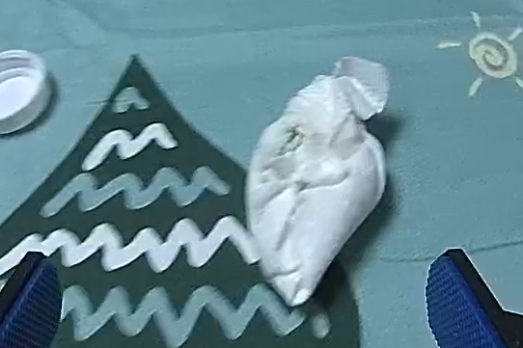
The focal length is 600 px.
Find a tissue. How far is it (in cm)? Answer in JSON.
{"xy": [321, 177], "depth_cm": 18.8}
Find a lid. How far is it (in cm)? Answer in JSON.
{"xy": [5, 93], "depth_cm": 24.5}
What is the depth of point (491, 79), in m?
0.240
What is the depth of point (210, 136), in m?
0.232
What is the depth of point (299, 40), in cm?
26.0
